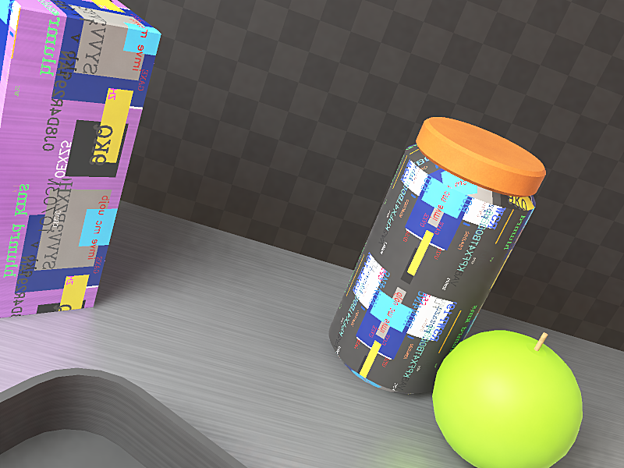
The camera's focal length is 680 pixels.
Input: Estimate the camera's range to the jar at (434, 253).
1: 540 millimetres 2: 238 millimetres 3: 358 millimetres
Output: 3
Input: Which is the closer of the two, the spot at pixel (454, 256) or the spot at pixel (569, 200)?
1: the spot at pixel (569, 200) 2: the spot at pixel (454, 256)
Output: 2
Input: what is distance of the spot at pixel (554, 384) to the camera
1: 338 millimetres 2: 474 millimetres 3: 936 millimetres 4: 666 millimetres
Output: 1
Input: Camera distance of the spot at pixel (391, 246)?
1: 189 millimetres 2: 372 millimetres
Output: 2
Input: When you look at this picture and think about how far things are from the camera, which would you say is nearer, the spot at pixel (441, 49) or the spot at pixel (58, 365)?
1: the spot at pixel (441, 49) 2: the spot at pixel (58, 365)
Output: 2
